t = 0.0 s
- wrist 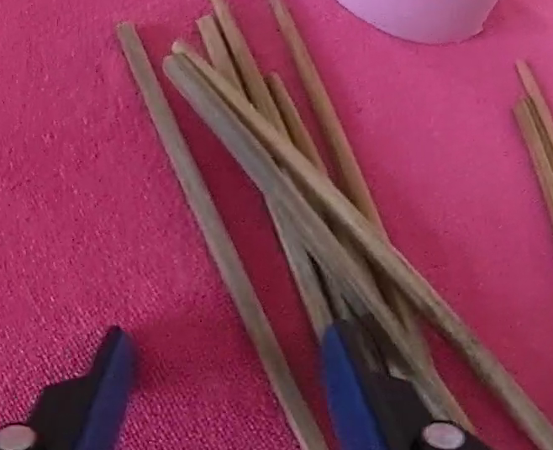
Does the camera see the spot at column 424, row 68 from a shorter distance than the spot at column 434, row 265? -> no
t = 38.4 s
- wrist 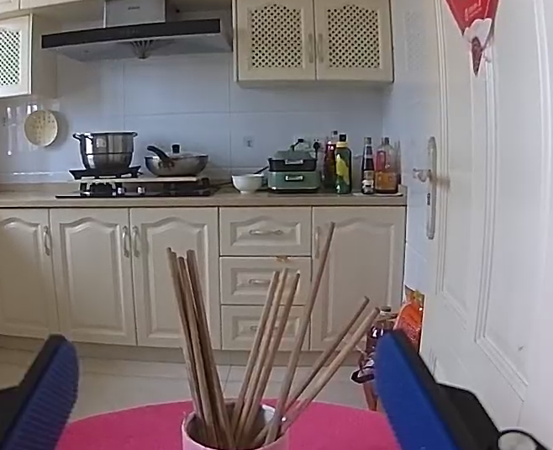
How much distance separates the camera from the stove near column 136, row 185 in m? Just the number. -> 2.454
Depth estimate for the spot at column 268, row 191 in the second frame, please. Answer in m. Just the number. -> 2.442
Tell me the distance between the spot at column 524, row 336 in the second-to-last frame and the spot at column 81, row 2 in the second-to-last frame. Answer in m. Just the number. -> 0.186
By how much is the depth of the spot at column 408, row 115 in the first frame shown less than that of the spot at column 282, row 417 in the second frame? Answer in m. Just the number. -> 0.212
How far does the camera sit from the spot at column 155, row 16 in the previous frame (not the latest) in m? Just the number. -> 0.165
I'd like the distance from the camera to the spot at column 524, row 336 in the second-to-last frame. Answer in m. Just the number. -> 0.148
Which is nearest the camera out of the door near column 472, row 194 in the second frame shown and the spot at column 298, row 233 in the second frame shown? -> door near column 472, row 194 in the second frame shown
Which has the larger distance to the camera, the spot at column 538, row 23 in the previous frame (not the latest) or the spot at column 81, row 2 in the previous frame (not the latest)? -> spot at column 538, row 23 in the previous frame (not the latest)
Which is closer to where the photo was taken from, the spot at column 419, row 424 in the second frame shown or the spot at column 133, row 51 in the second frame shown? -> spot at column 419, row 424 in the second frame shown
